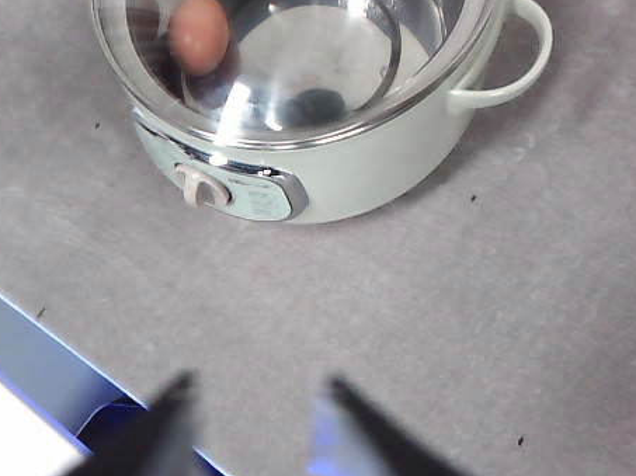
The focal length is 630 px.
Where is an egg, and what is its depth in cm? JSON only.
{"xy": [200, 27], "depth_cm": 44.9}
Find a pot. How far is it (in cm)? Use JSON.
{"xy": [343, 90], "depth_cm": 45.4}
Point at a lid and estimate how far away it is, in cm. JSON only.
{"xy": [302, 58], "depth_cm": 47.2}
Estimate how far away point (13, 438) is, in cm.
45.5
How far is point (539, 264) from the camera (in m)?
0.430
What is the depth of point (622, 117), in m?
0.448
